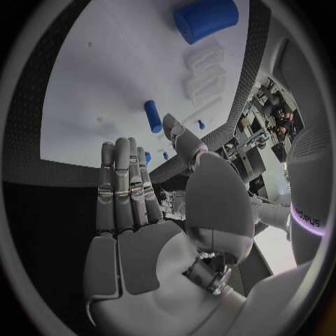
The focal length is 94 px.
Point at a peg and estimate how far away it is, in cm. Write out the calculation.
Pixel: (152, 115)
Endpoints: (148, 101), (158, 132)
Span in the image = √((158 − 148)² + (132 − 101)²) = 33 px
Physical span ≈ 4.1 cm
Depth = focal length × physical span / span in the image = 94 × 4.1 / 33 = 11.7 cm
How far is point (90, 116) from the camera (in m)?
0.094
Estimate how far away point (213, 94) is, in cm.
15.4
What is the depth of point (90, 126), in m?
0.107
